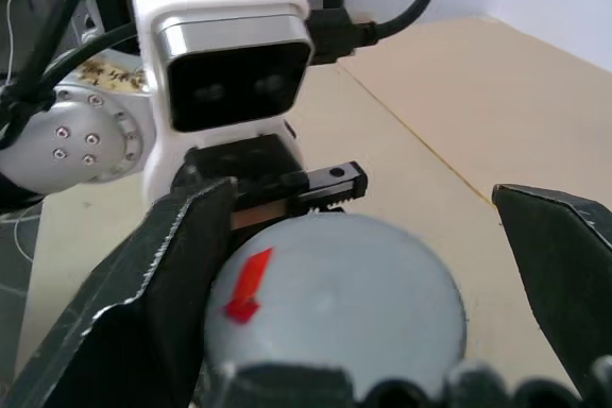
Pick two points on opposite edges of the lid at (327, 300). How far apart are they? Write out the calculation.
Physical size ≈ 4.8 cm
Edge pixels: (218, 277), (464, 330)
Size in pixels = sqrt((464 - 218)^2 + (330 - 277)^2) = 252 px
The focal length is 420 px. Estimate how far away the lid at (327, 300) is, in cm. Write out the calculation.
Distance = focal length * physical size / size in pixels = 420 * 4.8 / 252 = 8.0 cm
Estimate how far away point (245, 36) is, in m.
0.11
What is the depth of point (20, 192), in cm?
20.4
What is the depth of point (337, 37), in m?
0.15
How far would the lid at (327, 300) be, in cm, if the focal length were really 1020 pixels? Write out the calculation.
Distance = focal length * physical size / size in pixels = 1020 * 4.8 / 252 = 19.4 cm
